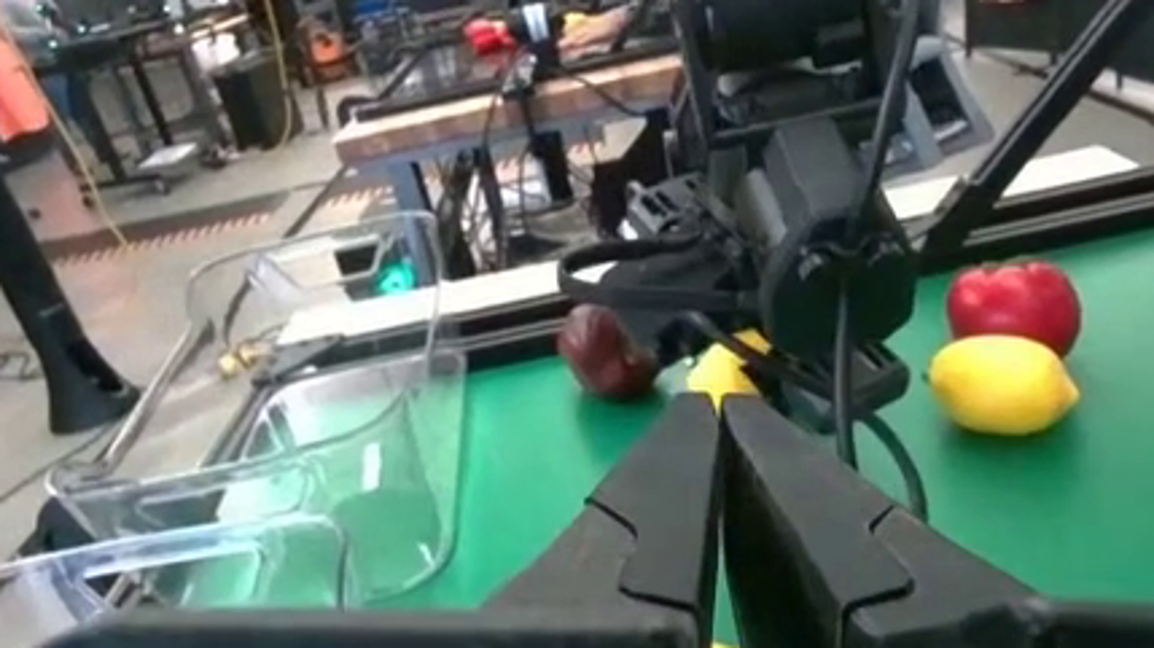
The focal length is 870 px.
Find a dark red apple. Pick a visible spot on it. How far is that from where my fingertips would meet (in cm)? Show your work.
Where the fingertips would meet: pixel (724, 439), depth ≈ 11.0 cm
Dark red apple: pixel (1018, 297), depth ≈ 46.7 cm
Forward = object depth − fingertip depth = 46.7 − 11.0 = 35.7 cm
Right of the fingertips ≈ 19.1 cm
Down from the fingertips ≈ -1.4 cm
Total distance = √(forward² + right² + down²) = √(35.7² + 19.1² + (-1.4)²) = 40.5 cm
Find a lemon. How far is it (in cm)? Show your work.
Position in the image: (1004, 388)
Opposite edges: (932, 385), (1074, 385)
Apparent size = 1074 − 932 = 142 px
True size ≈ 6.8 cm
Depth = focal length × true size ÷ apparent size = 870 × 6.8 ÷ 142 = 41.7 cm
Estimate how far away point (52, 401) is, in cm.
267.5
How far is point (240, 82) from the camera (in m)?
4.755
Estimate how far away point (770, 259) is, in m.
0.315
